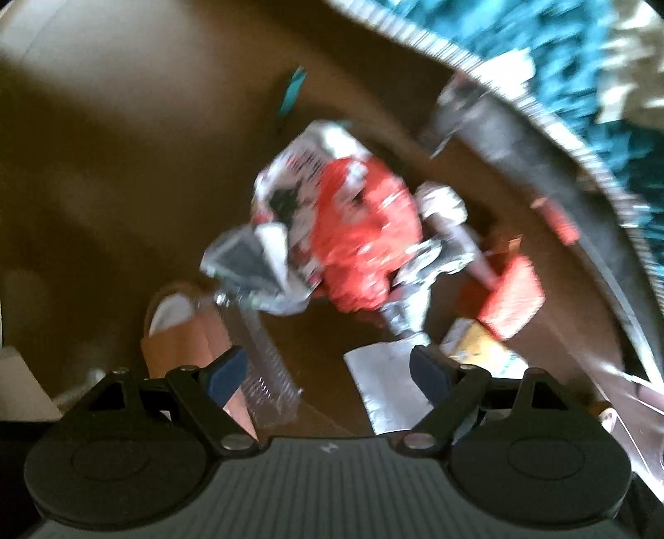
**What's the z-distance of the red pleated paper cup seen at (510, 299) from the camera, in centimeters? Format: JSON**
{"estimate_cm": 32.7}

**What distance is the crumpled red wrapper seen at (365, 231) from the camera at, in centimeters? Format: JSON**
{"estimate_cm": 27.8}

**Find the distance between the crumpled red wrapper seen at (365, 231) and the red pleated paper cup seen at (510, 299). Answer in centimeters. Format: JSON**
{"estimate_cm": 20.4}

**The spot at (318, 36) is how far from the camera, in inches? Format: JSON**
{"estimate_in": 13.5}

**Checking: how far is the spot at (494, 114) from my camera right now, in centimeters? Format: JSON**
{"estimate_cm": 23.9}

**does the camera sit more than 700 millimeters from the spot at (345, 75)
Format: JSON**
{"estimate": false}

